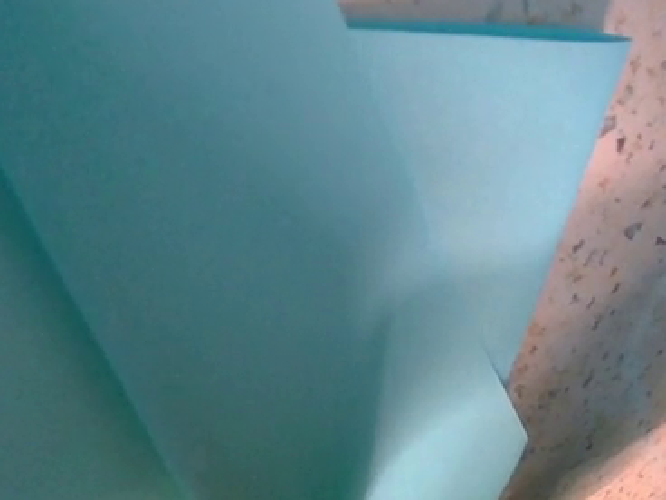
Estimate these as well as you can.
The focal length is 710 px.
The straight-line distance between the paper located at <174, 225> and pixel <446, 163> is 3.1 cm.
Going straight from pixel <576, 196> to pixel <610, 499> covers 12.1 cm.
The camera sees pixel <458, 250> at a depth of 8.6 cm.
